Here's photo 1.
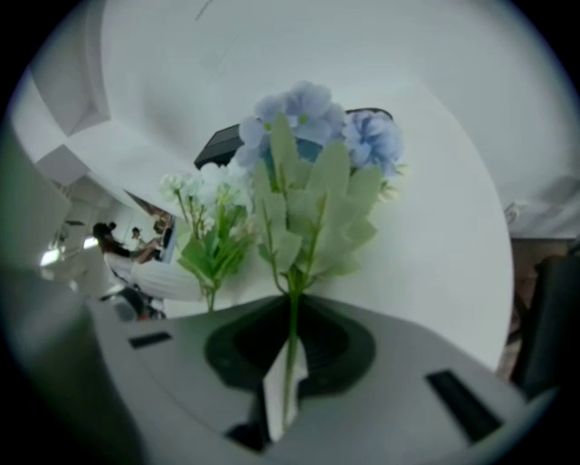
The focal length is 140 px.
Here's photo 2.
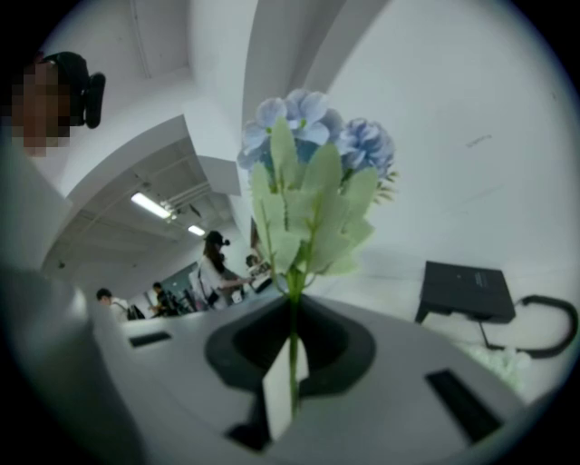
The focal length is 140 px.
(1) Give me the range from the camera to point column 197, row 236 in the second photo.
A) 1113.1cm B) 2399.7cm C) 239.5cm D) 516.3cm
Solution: D
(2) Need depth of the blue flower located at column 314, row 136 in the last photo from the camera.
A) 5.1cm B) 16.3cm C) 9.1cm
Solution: C
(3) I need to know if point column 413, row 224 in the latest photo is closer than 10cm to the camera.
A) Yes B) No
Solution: B
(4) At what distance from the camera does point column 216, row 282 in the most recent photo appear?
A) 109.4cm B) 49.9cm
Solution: A
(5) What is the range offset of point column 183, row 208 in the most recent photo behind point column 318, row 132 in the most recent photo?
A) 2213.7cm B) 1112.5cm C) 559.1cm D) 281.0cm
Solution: D
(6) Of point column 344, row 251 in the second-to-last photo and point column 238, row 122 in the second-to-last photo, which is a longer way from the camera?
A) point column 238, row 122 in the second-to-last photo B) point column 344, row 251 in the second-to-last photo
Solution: A
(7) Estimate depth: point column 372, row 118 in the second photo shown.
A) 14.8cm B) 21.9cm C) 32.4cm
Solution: B
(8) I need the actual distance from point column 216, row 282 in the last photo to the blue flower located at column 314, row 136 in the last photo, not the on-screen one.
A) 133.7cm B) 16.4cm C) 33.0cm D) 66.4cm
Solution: A
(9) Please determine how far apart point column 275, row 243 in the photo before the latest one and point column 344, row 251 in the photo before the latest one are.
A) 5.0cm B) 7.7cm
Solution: A
